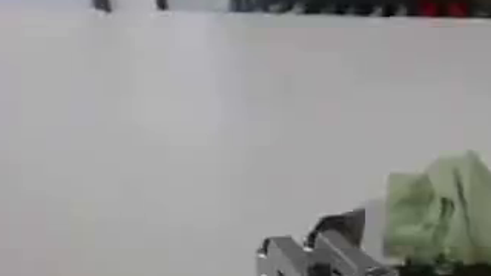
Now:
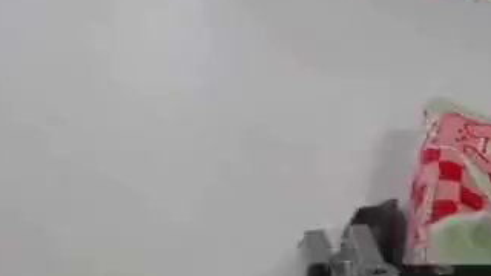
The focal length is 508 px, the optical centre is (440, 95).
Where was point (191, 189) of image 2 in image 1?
[188, 229]
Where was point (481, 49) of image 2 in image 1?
[448, 68]
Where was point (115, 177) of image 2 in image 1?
[125, 230]
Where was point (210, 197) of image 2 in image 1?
[205, 232]
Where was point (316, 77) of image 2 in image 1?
[296, 120]
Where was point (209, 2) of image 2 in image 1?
[200, 74]
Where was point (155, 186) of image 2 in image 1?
[158, 231]
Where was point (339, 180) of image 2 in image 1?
[315, 201]
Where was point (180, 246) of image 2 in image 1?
[180, 274]
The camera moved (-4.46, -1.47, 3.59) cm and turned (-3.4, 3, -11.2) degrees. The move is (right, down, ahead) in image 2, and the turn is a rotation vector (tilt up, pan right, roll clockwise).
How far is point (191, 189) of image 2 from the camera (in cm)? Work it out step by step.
Match in image 1: (188, 229)
Lens distortion: small
With the camera's turn undone = (188, 229) rotated by (3.4, -3, 11.2) degrees = (138, 146)
Parallax in x = 138 - 191 = -53 px
Pixels from centre = 138 - 440 = -302 px
Depth = (focal length * move right - pixels from centre * move ahead) / parallax = (508 * (-4.46) - (-302) * 3.59) / (-53) = (-2265.68 - (-1084.18)) / (-53) = -1181.5 / (-53) = 22.3 cm
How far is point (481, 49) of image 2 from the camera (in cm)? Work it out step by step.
Match in image 1: (448, 68)
Lens distortion: small
With the camera's turn undone = (448, 68) rotated by (3.4, -3, 11.2) degrees = (430, 37)
Parallax in x = 430 - 481 = -51 px
Pixels from centre = 430 - 440 = -10 px
Depth = (focal length * move right - pixels from centre * move ahead) / parallax = (508 * (-4.46) - (-10) * 3.59) / (-51) = (-2265.68 - (-35.9)) / (-51) = -2229.78 / (-51) = 43.7 cm
